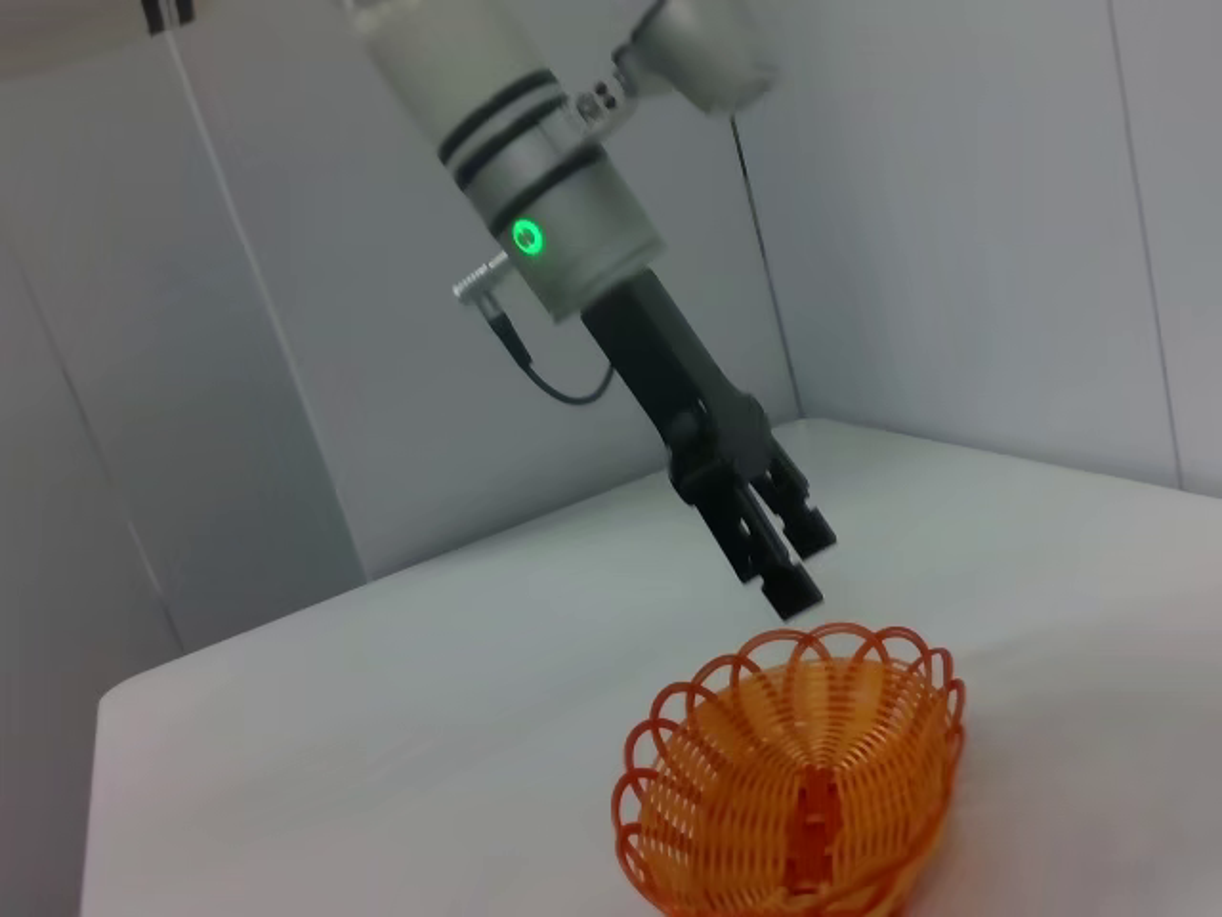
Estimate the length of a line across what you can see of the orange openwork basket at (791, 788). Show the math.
True span ≈ 12.1 cm
Edge pixels: (627, 770), (955, 770)
Span in the image = 955 - 627 = 328 px
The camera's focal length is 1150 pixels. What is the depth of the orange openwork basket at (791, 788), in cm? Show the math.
Distance from the camera = focal length × true span / span in the image = 1150 × 12.1 / 328 = 42.4 cm
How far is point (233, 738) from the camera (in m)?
0.671
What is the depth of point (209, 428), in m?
1.055
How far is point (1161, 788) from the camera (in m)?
0.406
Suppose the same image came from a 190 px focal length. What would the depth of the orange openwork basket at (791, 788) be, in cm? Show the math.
Distance from the camera = focal length × true span / span in the image = 190 × 12.1 / 328 = 7.0 cm
